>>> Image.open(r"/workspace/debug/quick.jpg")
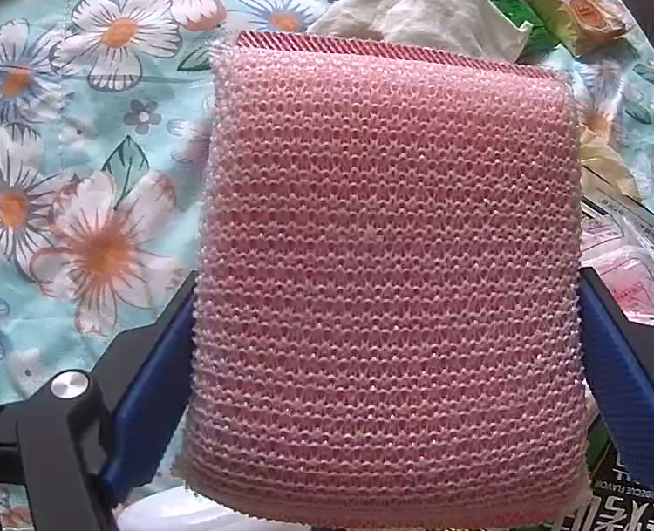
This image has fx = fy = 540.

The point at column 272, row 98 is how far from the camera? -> 9.2 cm.
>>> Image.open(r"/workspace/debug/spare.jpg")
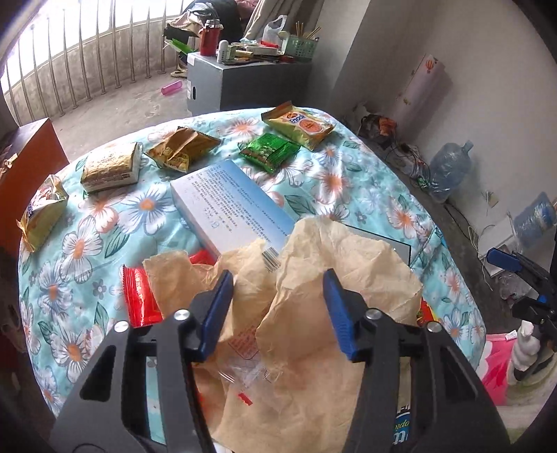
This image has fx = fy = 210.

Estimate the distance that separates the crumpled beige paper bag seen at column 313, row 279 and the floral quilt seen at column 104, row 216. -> 20.9 cm.
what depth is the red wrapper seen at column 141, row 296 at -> 12.1 cm.
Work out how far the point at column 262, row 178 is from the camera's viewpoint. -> 24.8 cm.
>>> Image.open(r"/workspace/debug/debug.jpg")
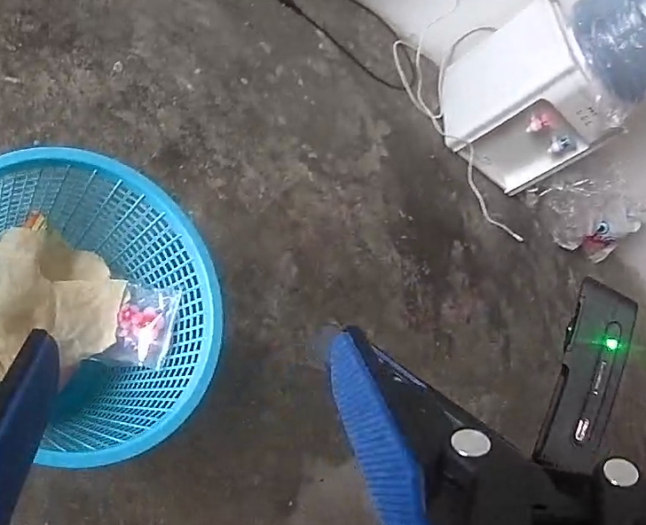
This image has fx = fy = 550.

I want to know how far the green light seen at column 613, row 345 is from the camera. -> 20.6 cm.
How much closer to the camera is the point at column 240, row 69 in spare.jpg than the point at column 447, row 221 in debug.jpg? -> 40.3 cm.
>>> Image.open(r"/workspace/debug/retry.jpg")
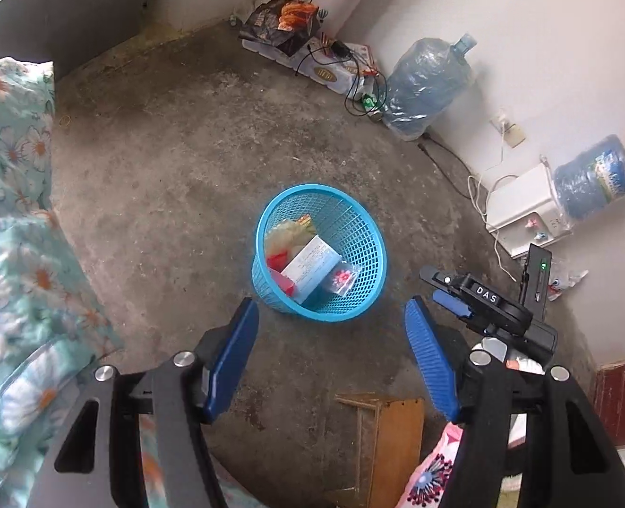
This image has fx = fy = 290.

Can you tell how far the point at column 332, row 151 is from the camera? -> 87.9 cm.
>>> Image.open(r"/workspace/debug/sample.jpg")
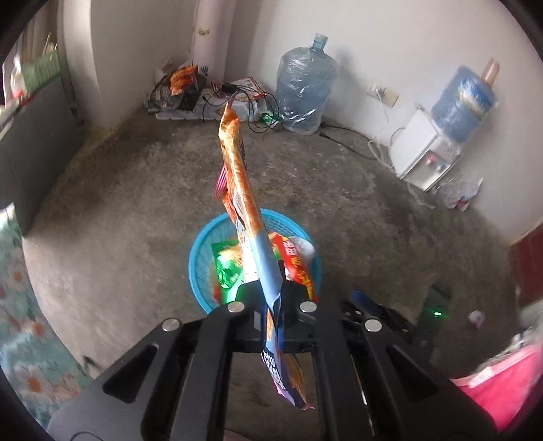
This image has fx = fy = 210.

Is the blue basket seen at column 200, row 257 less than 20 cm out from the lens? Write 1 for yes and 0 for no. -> 0
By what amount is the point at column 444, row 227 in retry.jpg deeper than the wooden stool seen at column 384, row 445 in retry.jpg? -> 53.9 cm.
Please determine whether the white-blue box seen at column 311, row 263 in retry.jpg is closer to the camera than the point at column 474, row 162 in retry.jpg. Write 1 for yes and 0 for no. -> 1
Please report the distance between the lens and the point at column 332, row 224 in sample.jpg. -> 73.2 cm.
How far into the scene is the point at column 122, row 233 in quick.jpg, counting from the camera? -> 21.2 cm.
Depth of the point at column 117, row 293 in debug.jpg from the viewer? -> 47.0 cm.
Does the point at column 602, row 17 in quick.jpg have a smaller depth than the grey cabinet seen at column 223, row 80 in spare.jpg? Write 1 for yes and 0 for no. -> 1
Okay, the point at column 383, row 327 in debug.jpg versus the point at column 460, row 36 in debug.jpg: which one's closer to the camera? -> The point at column 383, row 327 in debug.jpg.
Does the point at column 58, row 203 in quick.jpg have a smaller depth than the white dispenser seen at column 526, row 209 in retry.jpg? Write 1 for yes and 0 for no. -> 1
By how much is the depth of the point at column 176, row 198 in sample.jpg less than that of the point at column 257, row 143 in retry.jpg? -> 12.0 cm.
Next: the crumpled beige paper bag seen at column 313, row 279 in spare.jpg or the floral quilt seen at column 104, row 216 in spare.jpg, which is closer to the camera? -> The crumpled beige paper bag.
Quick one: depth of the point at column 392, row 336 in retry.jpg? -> 76.7 cm.
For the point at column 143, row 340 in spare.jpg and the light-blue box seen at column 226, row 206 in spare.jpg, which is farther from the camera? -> The light-blue box seen at column 226, row 206 in spare.jpg.
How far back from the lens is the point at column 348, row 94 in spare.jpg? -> 118.2 cm.
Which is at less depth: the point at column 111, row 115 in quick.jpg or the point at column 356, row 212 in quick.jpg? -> The point at column 356, row 212 in quick.jpg.
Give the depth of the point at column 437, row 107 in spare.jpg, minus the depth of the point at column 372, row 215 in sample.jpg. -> 25.2 cm.
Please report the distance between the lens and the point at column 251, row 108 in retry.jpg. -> 79.8 cm.
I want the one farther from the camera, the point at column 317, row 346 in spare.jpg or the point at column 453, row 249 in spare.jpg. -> The point at column 453, row 249 in spare.jpg.
